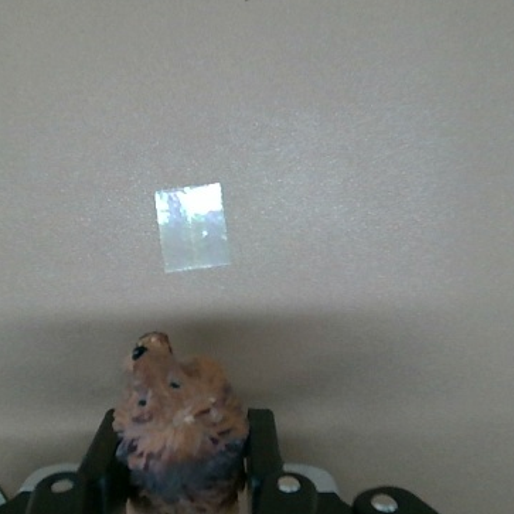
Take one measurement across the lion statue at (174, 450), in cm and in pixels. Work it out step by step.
Real size ≈ 3.0 cm
Edge pixels: (116, 450), (244, 450)
Apparent size = 244 - 116 = 128 px
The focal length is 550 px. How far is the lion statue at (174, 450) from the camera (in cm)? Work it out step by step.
Distance = focal length × real size / apparent size = 550 × 3.0 / 128 = 12.9 cm
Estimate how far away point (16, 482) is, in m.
0.192
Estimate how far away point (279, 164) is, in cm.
19.6
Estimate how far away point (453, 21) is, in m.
0.198
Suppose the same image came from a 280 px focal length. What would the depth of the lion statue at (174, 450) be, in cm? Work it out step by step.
Distance = focal length × real size / apparent size = 280 × 3.0 / 128 = 6.6 cm
